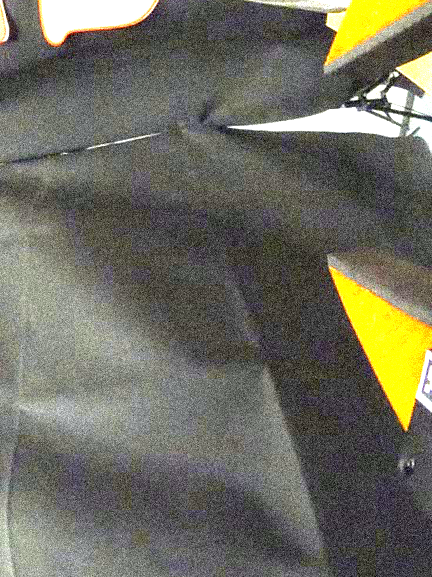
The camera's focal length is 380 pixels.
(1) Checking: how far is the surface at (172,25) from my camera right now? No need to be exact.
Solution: 70 cm.
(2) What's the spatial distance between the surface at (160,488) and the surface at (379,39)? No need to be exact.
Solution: 50 cm.
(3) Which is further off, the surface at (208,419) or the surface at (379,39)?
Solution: The surface at (208,419).
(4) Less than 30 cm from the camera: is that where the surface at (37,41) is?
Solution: No.
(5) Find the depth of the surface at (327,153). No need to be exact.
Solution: 99 cm.
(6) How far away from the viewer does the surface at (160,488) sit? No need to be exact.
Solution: 43 cm.
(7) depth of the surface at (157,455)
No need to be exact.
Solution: 46 cm.
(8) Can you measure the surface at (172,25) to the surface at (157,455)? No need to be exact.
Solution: 85 cm.
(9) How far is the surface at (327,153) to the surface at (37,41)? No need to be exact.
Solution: 93 cm.
